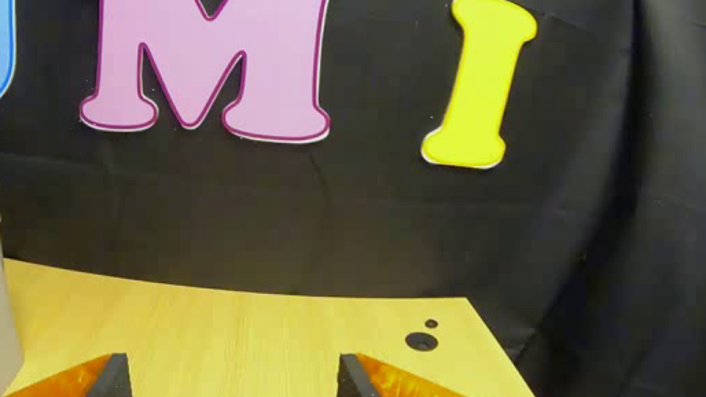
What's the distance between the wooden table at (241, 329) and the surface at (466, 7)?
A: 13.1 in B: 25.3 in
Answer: B
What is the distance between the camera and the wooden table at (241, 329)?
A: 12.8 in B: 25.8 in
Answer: B
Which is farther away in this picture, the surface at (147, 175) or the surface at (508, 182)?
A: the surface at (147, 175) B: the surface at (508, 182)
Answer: B
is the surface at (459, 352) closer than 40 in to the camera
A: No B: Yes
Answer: B
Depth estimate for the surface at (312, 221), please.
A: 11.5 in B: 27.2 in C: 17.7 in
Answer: B
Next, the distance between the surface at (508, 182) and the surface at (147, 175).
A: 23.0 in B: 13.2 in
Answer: A
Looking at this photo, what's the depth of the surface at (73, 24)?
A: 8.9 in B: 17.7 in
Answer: B
